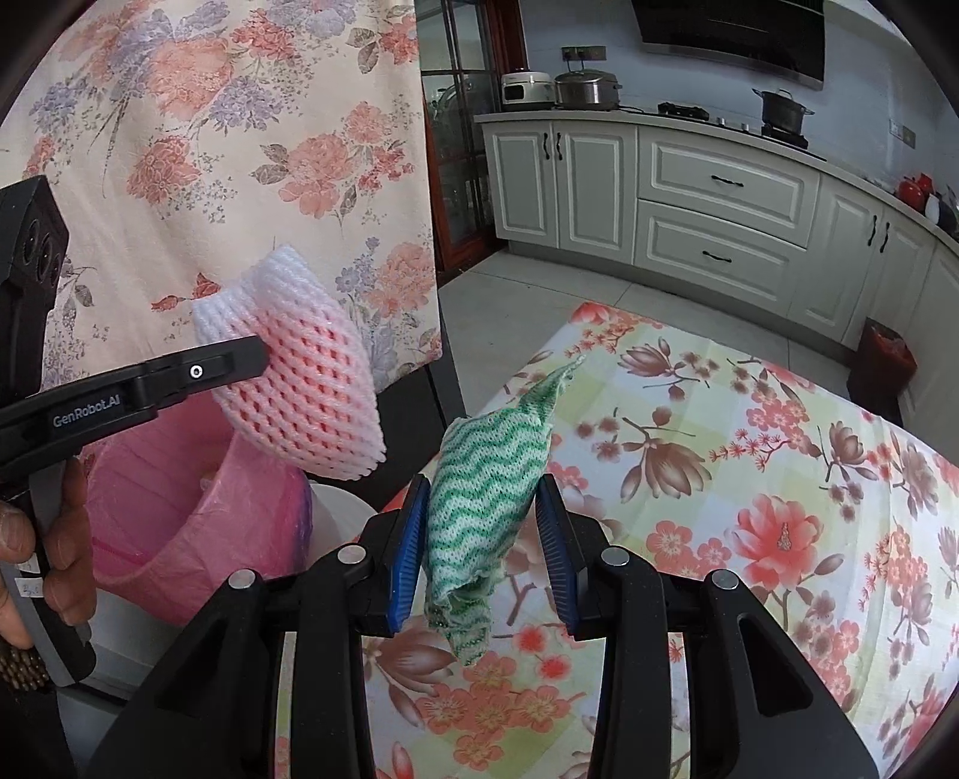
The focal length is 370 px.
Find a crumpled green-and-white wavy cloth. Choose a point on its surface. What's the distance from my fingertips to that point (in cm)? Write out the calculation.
Where the fingertips would meet: at (484, 498), depth: about 12.9 cm
Crumpled green-and-white wavy cloth: at (486, 498), depth: about 10.2 cm
Ahead = object depth - fingertip depth = 10.2 - 12.9 = -2.7 cm
Right of the fingertips: about 0.0 cm
Down from the fingertips: about -0.8 cm
Straight-line distance = sqrt(ahead^2 + right^2 + down^2) = sqrt((-2.7)^2 + 0.0^2 + (-0.8)^2) = 2.8 cm
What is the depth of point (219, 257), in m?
0.309
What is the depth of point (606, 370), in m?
0.315
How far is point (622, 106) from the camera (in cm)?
124.5
